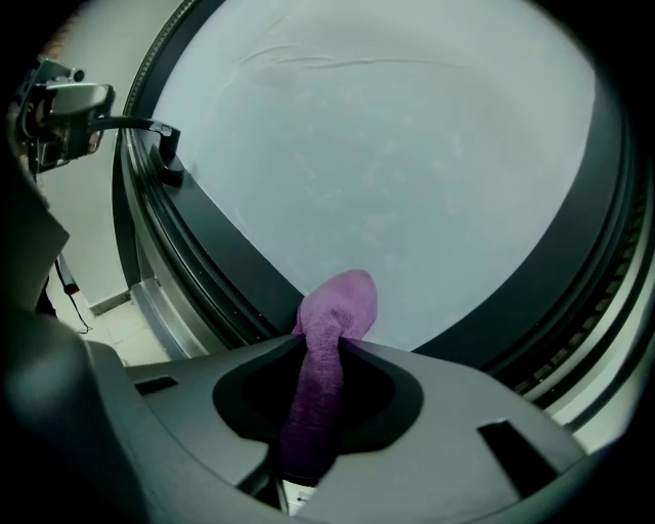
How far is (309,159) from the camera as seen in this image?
0.12 meters

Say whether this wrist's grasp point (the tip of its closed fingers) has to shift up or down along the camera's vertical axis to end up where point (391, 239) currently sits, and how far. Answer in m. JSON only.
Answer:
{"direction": "up", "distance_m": 0.070}

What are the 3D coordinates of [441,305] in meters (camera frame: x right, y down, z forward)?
(0.104, 0.041, 0.120)

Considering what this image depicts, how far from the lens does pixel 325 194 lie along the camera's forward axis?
0.12 metres

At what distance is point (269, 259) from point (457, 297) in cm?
19.1

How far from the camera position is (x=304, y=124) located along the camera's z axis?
0.11 meters

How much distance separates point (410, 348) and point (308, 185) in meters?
0.19

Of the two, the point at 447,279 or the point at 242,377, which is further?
the point at 447,279

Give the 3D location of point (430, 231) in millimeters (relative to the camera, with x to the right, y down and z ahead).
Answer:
(80, -23, 107)

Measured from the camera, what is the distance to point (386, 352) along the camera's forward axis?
7.3cm

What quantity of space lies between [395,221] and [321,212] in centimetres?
6.2

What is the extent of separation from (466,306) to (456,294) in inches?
0.73

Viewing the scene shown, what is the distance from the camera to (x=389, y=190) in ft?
0.36

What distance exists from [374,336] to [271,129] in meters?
0.24

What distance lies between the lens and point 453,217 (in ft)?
0.32

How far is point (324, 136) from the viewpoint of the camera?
0.11 m

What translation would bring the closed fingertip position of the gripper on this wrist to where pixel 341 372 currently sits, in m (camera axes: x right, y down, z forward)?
(0.015, 0.016, -0.023)

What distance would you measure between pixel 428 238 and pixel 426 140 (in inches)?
3.02

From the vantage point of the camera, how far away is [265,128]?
0.12m

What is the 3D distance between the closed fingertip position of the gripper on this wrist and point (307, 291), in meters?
0.06

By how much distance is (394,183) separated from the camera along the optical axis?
10.6 centimetres

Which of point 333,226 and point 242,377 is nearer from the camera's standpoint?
point 242,377

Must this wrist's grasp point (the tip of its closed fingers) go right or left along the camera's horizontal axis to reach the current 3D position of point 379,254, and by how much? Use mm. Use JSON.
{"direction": "right", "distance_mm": 50}

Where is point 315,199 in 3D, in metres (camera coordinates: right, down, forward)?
(-0.010, -0.054, 0.129)

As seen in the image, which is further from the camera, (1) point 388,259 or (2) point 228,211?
(2) point 228,211

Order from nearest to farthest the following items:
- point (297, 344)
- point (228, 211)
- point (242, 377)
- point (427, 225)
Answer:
point (242, 377)
point (297, 344)
point (427, 225)
point (228, 211)

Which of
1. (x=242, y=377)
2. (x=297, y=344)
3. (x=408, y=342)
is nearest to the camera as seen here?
(x=242, y=377)
